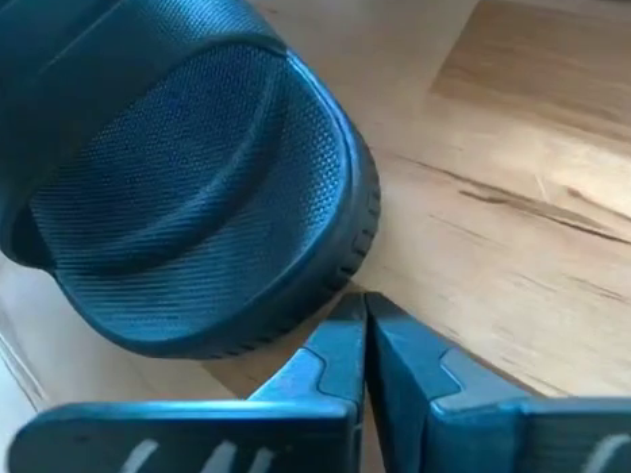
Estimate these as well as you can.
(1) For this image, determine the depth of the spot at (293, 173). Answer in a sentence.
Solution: The distance from the camera to the spot at (293, 173) is 0.104 m.
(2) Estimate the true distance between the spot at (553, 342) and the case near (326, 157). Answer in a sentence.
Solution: I don't see any case in this image.
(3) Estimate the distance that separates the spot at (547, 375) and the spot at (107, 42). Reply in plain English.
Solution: Straight-line distance, the spot at (547, 375) to the spot at (107, 42): 0.117 m.
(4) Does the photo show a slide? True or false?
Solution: true
